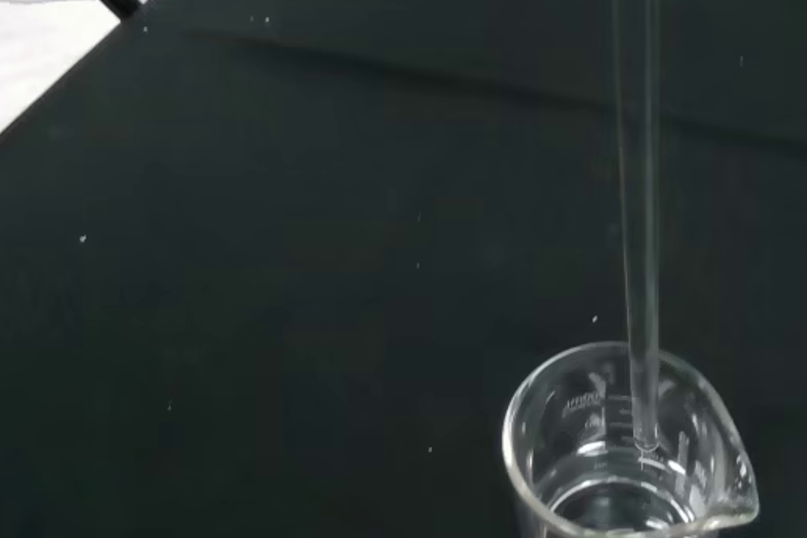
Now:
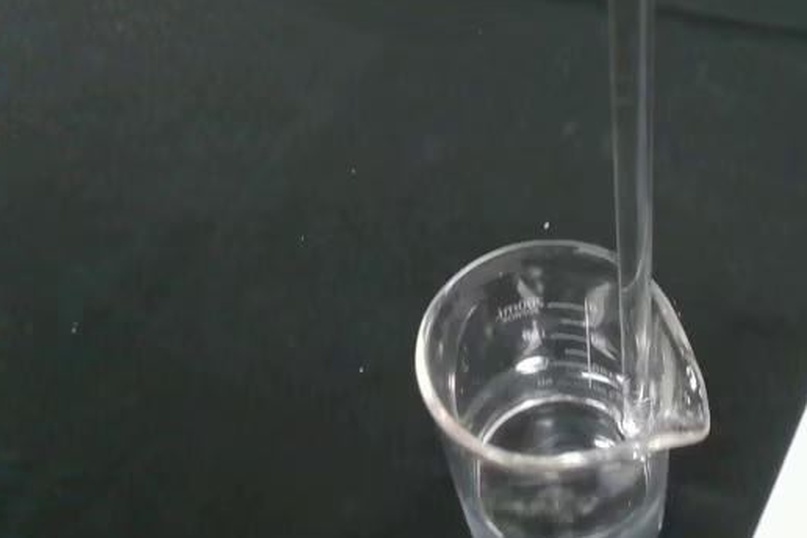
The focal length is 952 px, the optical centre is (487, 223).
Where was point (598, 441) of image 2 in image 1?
[649, 522]
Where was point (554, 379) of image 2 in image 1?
[609, 462]
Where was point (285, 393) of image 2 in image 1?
[362, 470]
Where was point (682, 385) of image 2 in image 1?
[733, 472]
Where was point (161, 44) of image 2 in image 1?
[242, 146]
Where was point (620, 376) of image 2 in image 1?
[673, 461]
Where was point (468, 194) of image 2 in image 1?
[523, 290]
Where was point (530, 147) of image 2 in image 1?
[578, 248]
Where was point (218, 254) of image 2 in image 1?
[298, 340]
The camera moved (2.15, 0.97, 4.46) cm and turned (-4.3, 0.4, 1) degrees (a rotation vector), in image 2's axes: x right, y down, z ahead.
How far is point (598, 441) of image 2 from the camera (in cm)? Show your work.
In image 1: (649, 522)
Lens distortion: small
Without the rotation = (649, 522) rotated by (4.3, -0.4, -1) degrees = (643, 442)
Disparity in x = 643 - 598 = 45 px
Pixels from centre = 643 - 487 = 156 px
Depth = (focal length · move right - pixels from centre · move ahead) / disparity = (952 · 2.15 - 156 · 4.46) / 45 = (2046.8 - 695.76) / 45 = 1351.04 / 45 = 30.0 cm
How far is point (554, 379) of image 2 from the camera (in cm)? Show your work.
In image 1: (609, 462)
Lens distortion: small
Without the rotation = (609, 462) rotated by (4.3, -0.4, -1) degrees = (604, 385)
Disparity in x = 604 - 554 = 50 px
Pixels from centre = 604 - 487 = 117 px
Depth = (focal length · move right - pixels from centre · move ahead) / disparity = (952 · 2.15 - 117 · 4.46) / 50 = (2046.8 - 521.82) / 50 = 1524.98 / 50 = 30.5 cm
